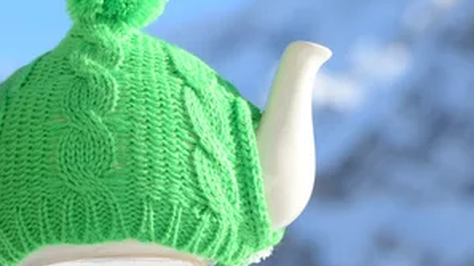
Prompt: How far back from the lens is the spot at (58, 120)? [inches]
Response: 26.6 inches.

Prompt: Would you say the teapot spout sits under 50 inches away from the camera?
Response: Yes.

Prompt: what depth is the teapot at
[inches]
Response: 26.1 inches.

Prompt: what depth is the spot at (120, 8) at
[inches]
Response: 27.7 inches.

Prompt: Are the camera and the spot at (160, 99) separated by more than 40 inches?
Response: No.

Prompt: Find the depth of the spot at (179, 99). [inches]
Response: 26.6 inches.

